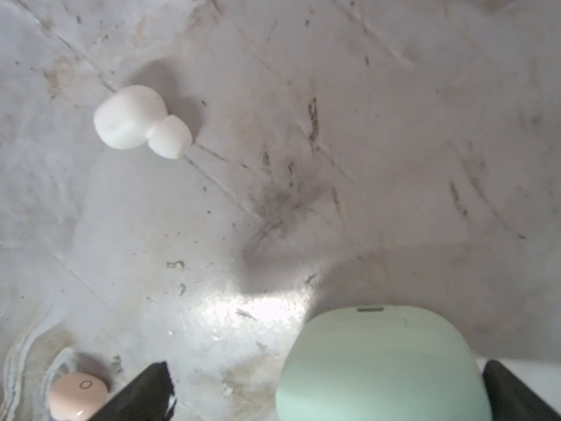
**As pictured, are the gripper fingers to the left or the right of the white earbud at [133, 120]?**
right

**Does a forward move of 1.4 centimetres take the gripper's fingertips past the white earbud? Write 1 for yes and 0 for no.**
0

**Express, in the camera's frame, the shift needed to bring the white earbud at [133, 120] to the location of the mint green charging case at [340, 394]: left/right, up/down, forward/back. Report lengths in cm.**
right by 6.0; down by 6.8; back by 1.1

